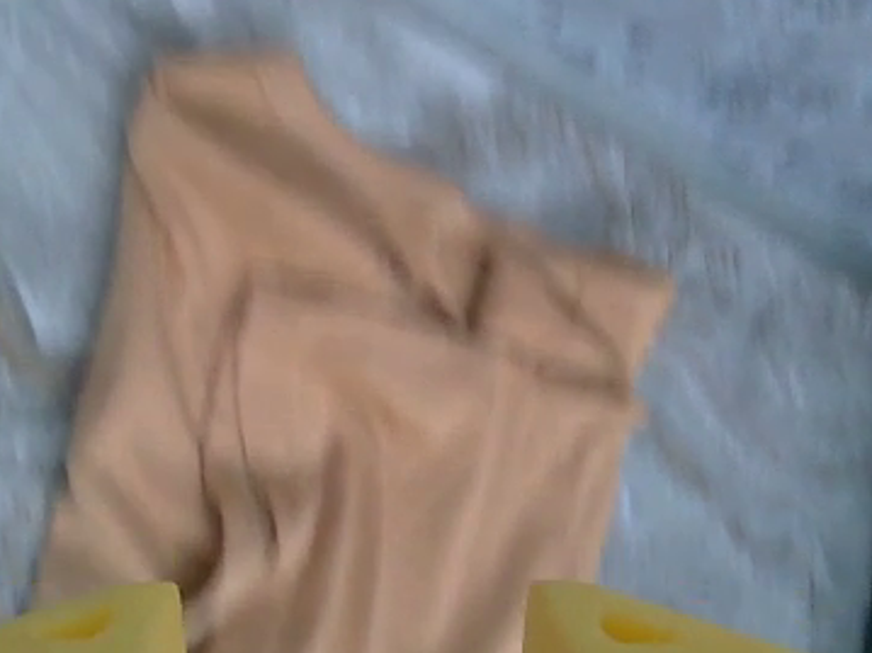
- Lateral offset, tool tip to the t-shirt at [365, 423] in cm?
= right by 0.4
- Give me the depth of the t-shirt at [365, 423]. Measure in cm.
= 28.0
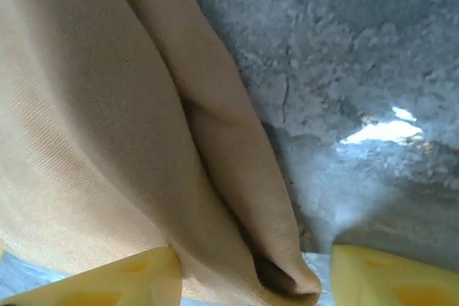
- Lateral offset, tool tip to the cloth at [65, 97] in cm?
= left by 3.5
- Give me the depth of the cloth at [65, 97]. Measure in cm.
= 6.8
